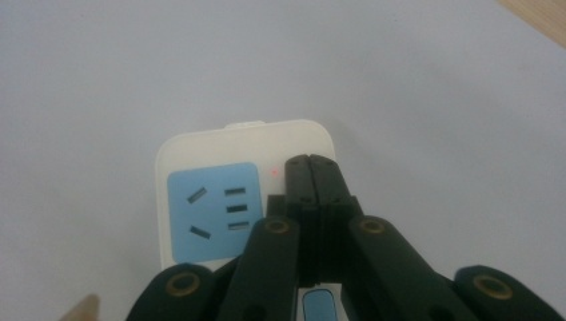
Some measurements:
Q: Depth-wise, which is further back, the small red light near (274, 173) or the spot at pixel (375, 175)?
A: spot at pixel (375, 175)
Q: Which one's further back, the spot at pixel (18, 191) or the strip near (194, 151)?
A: spot at pixel (18, 191)
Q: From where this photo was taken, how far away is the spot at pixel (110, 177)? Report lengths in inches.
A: 5.5
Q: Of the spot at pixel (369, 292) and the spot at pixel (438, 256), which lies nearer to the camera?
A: spot at pixel (369, 292)
